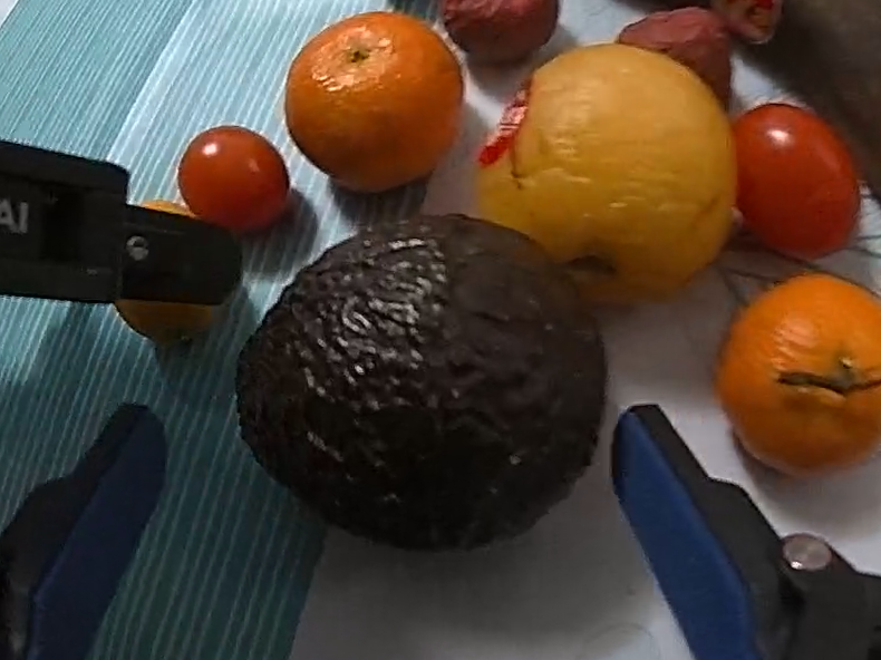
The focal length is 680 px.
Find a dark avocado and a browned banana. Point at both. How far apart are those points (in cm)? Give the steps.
Dark avocado: at (426, 384), depth: about 9.7 cm
Browned banana: at (846, 51), depth: about 13.4 cm
Gap across the image: about 12.4 cm
Depth gap = 13.4 - 9.7 = 3.7 cm
Total distance = sqrt(gap across the image^2 + depth gap^2) = sqrt(12.4^2 + 3.7^2) = 12.9 cm
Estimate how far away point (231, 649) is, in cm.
13.5
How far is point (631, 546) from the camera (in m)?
0.126
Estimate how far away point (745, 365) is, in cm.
11.4
